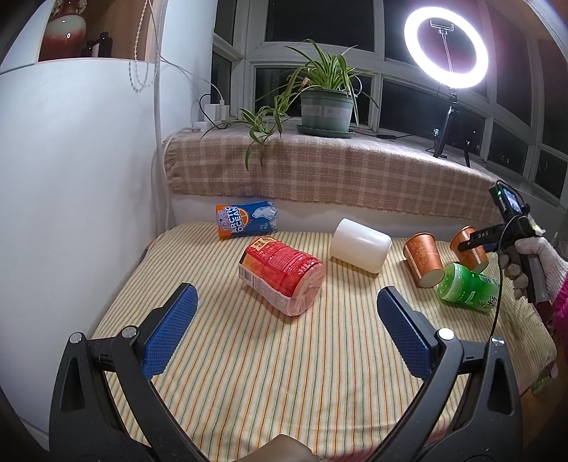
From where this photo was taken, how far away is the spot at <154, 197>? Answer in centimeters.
44.6 cm or so.

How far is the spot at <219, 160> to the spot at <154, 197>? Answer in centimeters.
About 18.3 cm apart.

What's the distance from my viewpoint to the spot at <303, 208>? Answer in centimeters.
Looks like 47.1 cm.

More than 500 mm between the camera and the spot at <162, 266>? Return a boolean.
False

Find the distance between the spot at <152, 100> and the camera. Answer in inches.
Its depth is about 14.0 in.

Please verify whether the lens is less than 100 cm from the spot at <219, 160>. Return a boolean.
True

